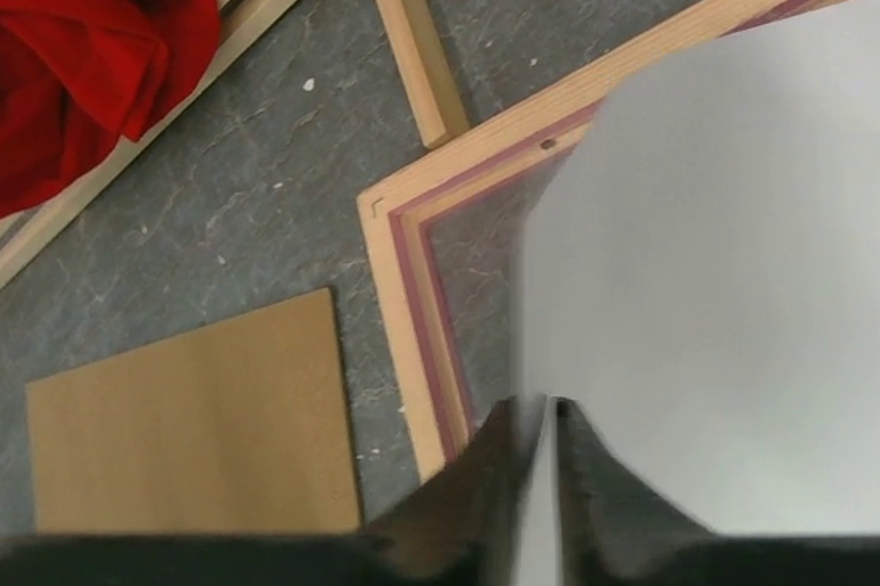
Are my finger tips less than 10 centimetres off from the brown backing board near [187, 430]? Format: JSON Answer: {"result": false}
